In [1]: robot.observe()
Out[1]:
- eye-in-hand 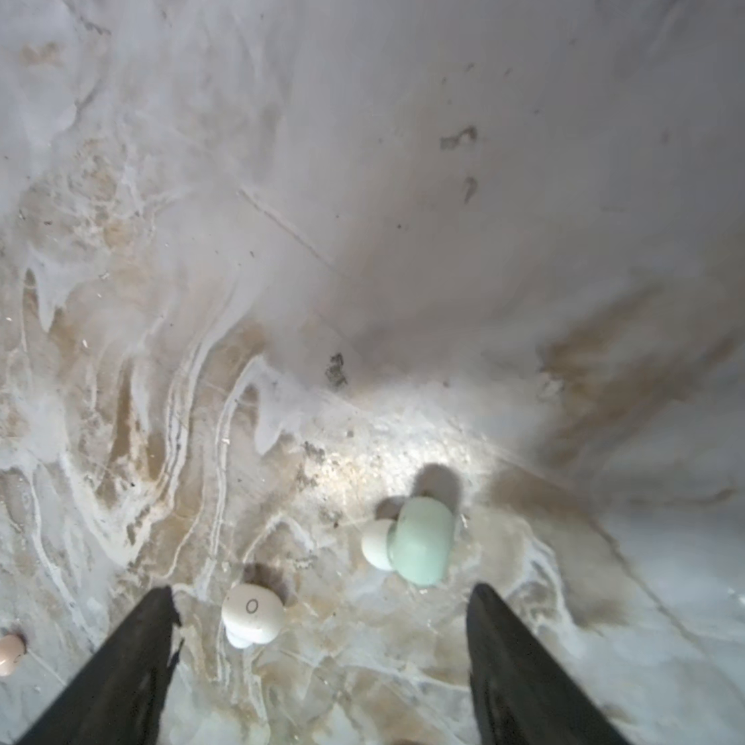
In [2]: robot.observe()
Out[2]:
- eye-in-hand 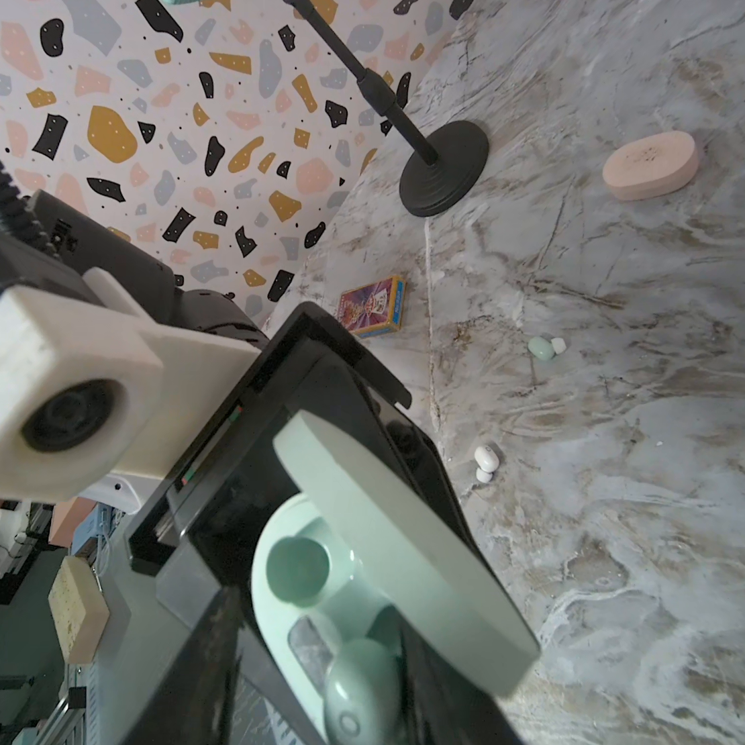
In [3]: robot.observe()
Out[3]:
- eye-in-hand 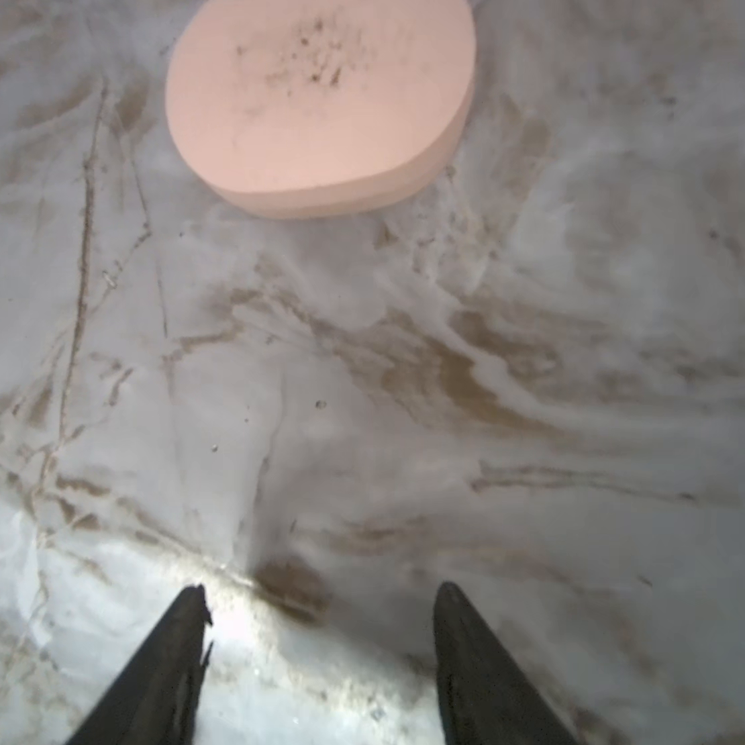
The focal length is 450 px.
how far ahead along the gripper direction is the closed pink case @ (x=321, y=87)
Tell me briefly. The closed pink case @ (x=321, y=87) is 1.2 in ahead.
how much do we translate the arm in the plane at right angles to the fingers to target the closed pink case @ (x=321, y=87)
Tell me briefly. Move 0.1 in right and 3.6 in up.
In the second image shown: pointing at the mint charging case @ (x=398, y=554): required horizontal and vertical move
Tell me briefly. I'd say 0.5 in right and 1.2 in up.
